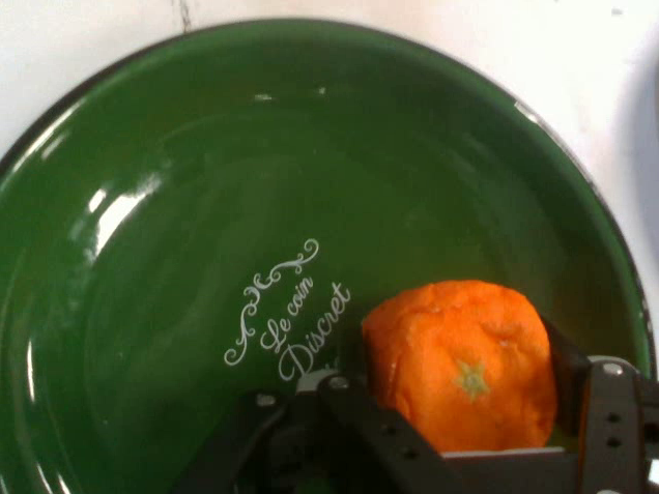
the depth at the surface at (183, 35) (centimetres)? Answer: 21.0 centimetres
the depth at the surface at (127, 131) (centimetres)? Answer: 21.3 centimetres
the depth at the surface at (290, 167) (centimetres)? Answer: 23.5 centimetres
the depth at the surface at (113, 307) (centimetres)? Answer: 21.2 centimetres
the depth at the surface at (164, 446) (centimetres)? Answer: 20.4 centimetres
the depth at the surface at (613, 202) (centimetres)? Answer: 26.1 centimetres
